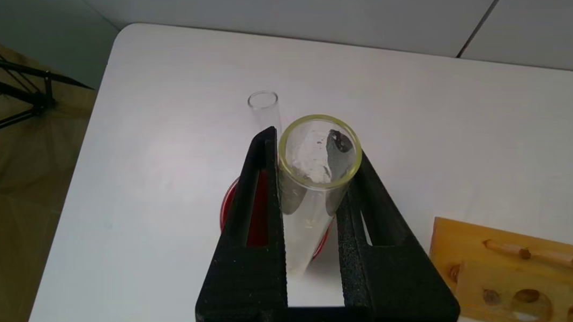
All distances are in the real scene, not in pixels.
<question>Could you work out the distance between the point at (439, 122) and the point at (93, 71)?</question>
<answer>736 millimetres</answer>
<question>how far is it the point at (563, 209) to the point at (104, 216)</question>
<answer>448 millimetres</answer>
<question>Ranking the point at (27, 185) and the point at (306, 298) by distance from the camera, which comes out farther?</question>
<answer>the point at (27, 185)</answer>
